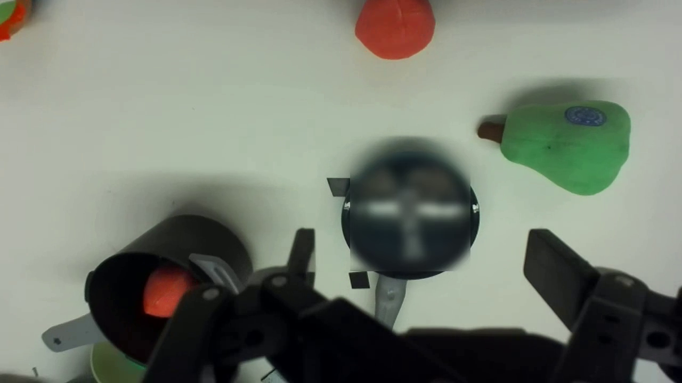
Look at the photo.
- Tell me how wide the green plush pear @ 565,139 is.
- about 5.4 centimetres
